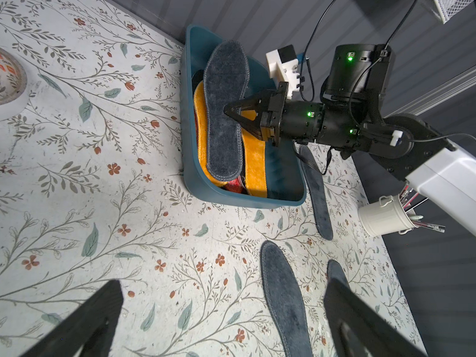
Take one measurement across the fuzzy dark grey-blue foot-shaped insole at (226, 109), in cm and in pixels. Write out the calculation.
Physical span: about 24.4 cm
Opposite edges: (226, 41), (226, 181)
Span in the image = 181 - 41 = 140 px
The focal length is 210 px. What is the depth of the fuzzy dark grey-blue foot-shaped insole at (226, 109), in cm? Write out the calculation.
Distance = focal length * physical span / span in the image = 210 * 24.4 / 140 = 36.6 cm
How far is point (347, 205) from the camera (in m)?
0.629
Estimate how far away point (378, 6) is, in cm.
46.2
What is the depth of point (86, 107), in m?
0.290
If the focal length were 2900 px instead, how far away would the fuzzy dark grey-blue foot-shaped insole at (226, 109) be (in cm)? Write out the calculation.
Distance = focal length * physical span / span in the image = 2900 * 24.4 / 140 = 505.4 cm
